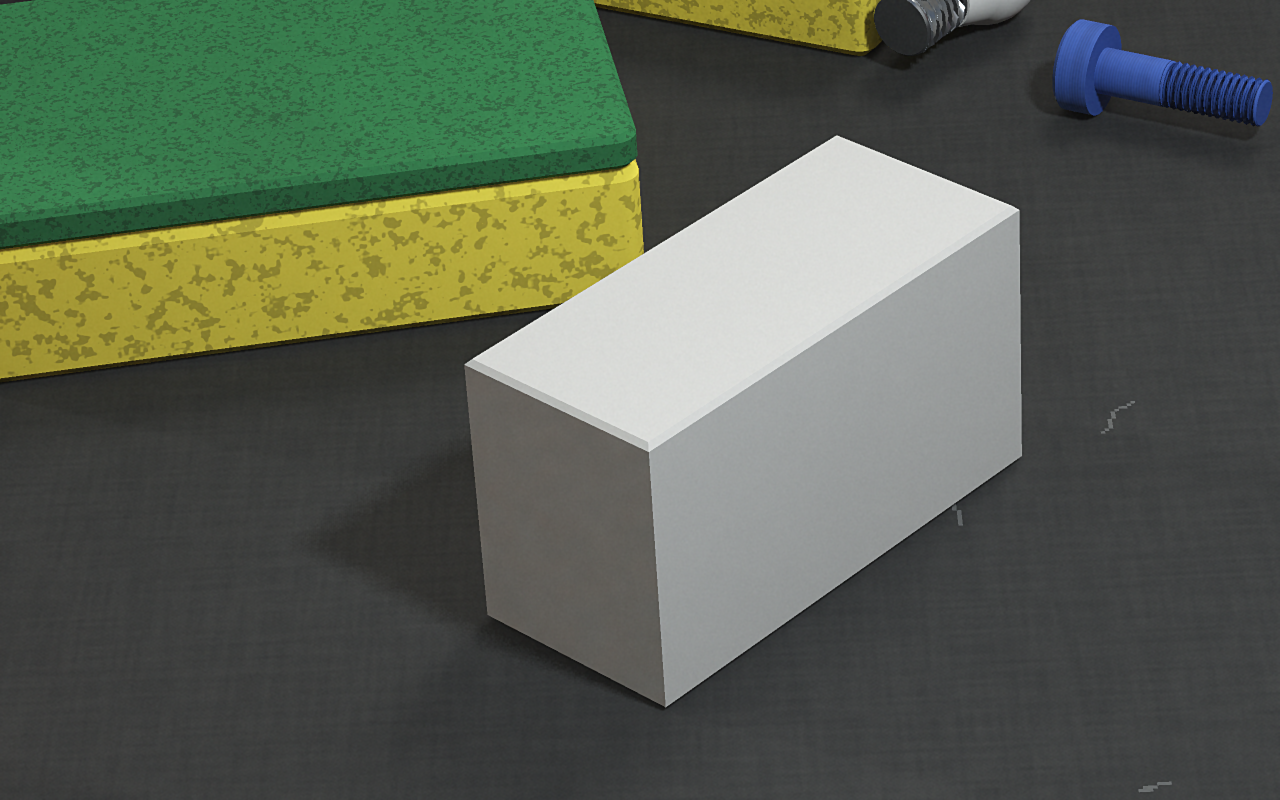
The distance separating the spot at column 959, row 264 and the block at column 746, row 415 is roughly 1.8 in.
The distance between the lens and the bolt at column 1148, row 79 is 28.5 in.
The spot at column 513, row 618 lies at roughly 24.4 in from the camera.
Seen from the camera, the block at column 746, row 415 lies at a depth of 23.4 in.
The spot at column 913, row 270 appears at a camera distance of 24.2 in.
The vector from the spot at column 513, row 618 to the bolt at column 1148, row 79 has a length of 6.6 in.
